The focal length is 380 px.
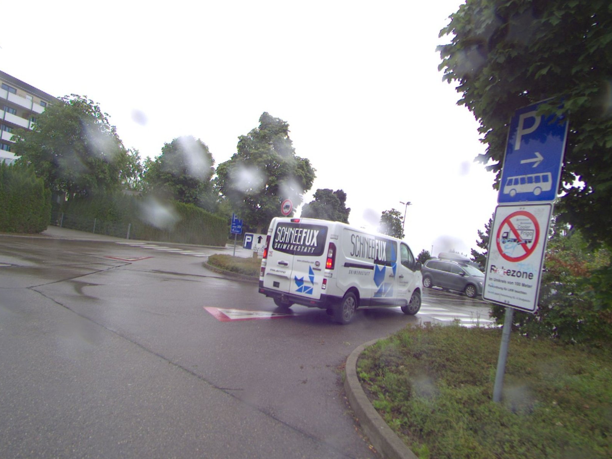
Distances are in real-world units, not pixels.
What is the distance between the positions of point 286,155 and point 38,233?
44.6 ft

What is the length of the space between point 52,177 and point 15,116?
4751 cm

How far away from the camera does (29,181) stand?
61.1 ft

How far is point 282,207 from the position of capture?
47.9 feet

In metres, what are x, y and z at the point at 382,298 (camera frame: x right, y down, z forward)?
(1.74, 1.53, 8.57)

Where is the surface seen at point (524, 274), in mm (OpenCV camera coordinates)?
(1904, 373, 3266)

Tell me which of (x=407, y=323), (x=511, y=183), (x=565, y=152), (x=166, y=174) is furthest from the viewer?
(x=166, y=174)

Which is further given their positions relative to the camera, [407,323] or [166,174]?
[166,174]

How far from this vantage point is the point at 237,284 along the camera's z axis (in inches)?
450

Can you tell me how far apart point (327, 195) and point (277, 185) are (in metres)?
22.4

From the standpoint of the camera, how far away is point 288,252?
7448 millimetres

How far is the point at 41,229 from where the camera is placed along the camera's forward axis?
19295 mm

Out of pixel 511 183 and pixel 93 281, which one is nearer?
pixel 511 183

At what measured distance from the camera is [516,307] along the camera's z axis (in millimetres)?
3260

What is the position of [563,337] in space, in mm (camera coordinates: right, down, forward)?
(4577, 1856, 6625)

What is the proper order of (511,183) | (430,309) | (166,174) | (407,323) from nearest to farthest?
(511,183)
(407,323)
(430,309)
(166,174)

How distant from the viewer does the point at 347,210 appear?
154 ft

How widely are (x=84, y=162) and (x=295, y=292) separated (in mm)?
23303

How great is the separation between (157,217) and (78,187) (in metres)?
5.57

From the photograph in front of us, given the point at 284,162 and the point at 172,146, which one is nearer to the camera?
the point at 284,162

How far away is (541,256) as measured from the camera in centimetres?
311

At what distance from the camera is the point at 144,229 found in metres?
26.4

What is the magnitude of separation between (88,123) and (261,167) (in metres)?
16.4
